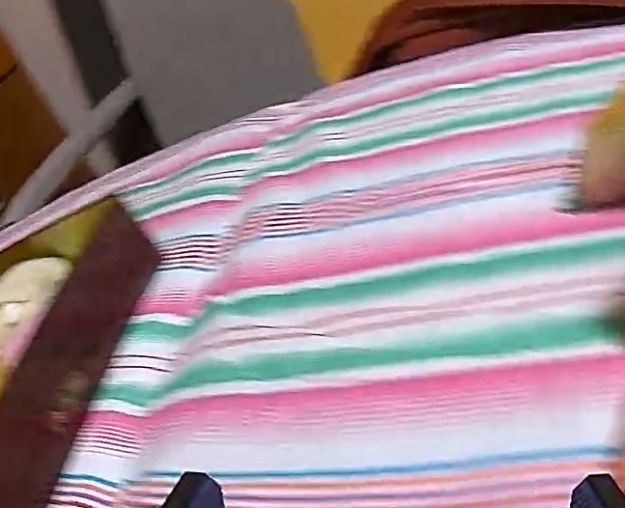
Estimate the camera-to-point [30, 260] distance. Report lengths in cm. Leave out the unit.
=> 38.9
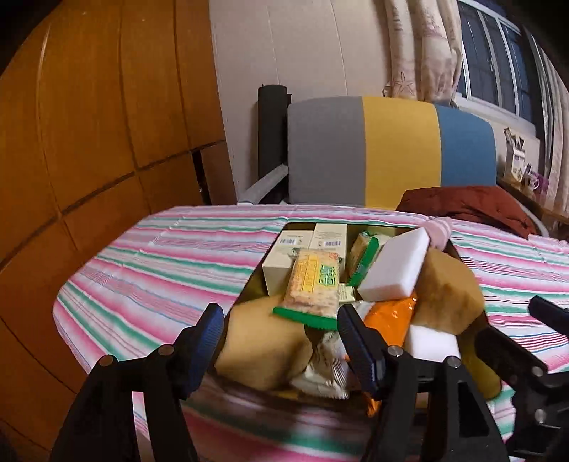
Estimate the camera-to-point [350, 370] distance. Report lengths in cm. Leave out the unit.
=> 14.1
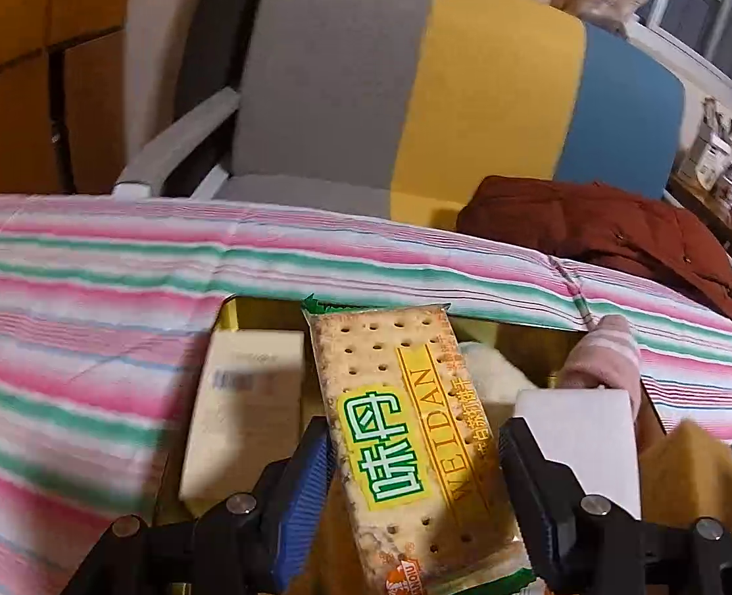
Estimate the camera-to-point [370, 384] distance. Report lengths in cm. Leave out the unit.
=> 11.3
